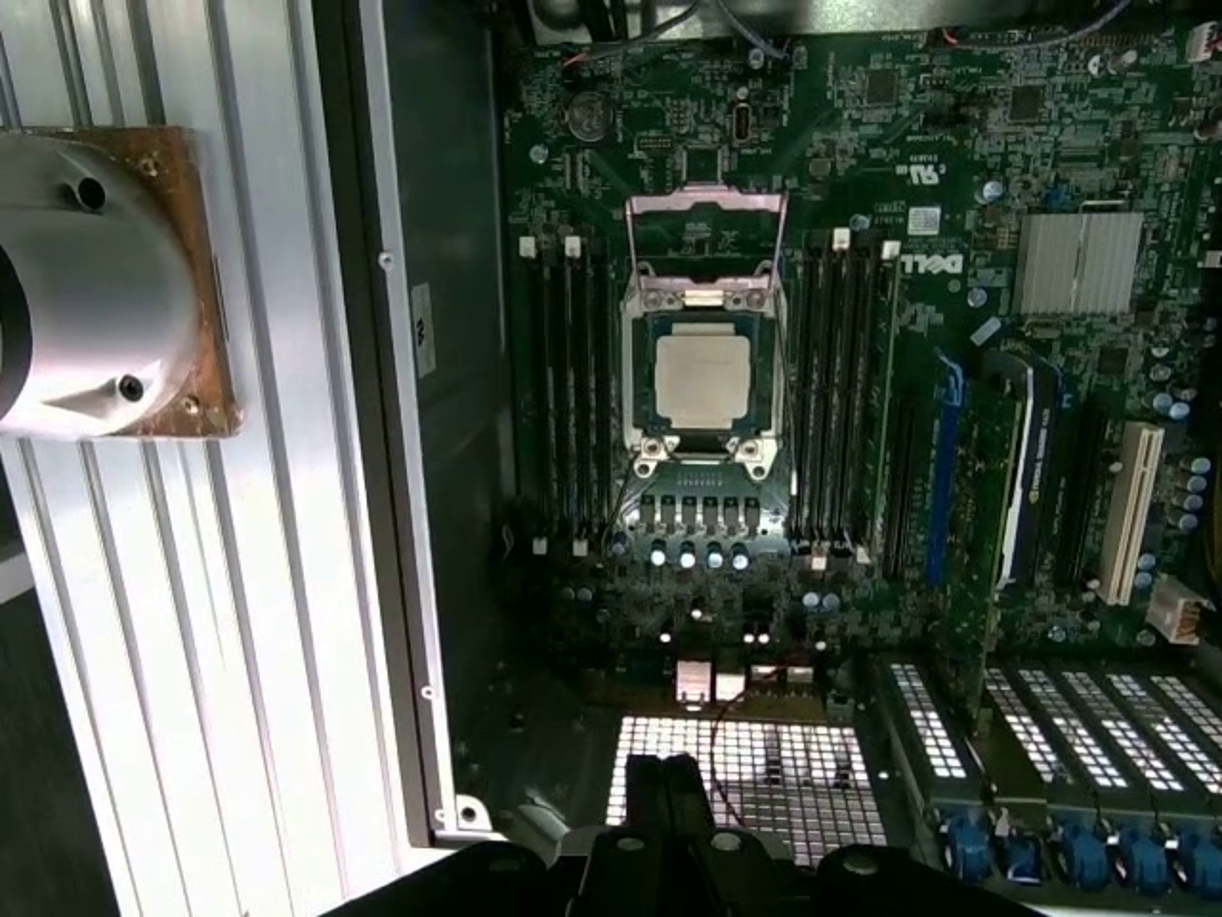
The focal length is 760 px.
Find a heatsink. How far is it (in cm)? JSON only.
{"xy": [1079, 260], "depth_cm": 31.6}
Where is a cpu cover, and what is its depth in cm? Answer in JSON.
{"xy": [707, 234], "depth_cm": 33.8}
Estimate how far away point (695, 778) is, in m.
0.136
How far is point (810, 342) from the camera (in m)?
0.343
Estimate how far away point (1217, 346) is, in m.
0.325
